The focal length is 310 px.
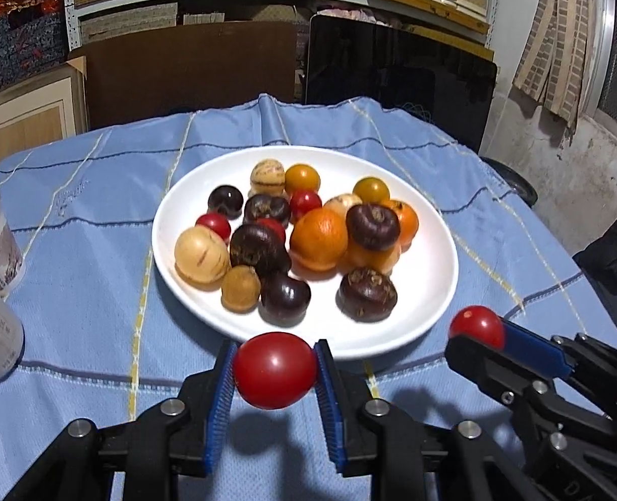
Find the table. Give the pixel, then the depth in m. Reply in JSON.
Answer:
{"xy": [87, 244], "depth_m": 0.241}

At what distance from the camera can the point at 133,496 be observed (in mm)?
39

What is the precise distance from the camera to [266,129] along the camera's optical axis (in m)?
0.44

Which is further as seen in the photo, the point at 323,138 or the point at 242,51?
the point at 242,51

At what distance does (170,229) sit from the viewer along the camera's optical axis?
0.23 m

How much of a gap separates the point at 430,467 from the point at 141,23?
1.36 metres

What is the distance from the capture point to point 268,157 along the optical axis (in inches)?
13.05

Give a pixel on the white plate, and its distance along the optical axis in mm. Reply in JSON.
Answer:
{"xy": [435, 284], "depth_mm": 235}

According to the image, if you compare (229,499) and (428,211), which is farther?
(428,211)

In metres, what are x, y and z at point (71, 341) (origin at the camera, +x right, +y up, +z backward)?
(-0.173, -0.065, -0.172)

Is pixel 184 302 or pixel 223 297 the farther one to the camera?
pixel 223 297

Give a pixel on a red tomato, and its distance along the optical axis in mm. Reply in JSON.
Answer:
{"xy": [276, 370], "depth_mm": 96}

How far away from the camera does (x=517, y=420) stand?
0.284 feet

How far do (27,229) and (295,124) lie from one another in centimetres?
41.3

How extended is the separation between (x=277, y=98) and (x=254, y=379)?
4.093 feet

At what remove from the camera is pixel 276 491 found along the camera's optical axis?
5.24 inches

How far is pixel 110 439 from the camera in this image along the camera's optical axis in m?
0.06

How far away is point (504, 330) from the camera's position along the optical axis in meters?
0.13

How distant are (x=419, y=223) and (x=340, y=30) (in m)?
1.04

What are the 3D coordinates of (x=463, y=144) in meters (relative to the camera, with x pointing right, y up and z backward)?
(0.802, 0.549, -1.387)
